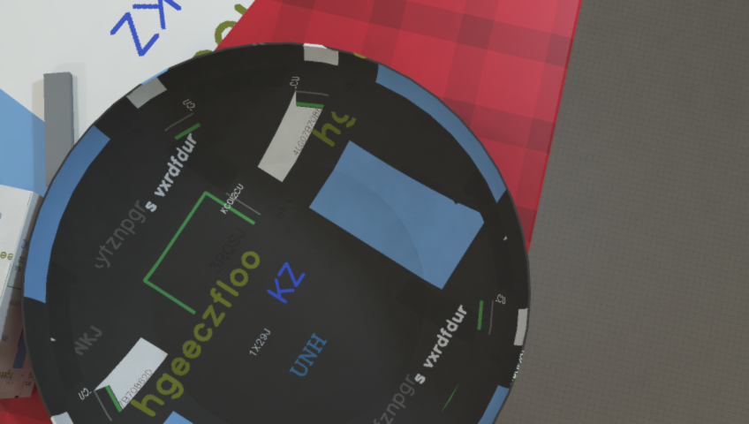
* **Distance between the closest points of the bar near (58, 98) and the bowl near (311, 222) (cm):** 4 centimeters
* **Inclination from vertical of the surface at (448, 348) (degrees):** 54 degrees
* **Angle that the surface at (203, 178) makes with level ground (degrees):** 31 degrees
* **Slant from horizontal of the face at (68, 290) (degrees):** 58 degrees
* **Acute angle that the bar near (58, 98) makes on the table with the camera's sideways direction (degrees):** 85 degrees
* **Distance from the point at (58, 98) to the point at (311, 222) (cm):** 16 centimeters
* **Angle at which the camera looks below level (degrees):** 80 degrees
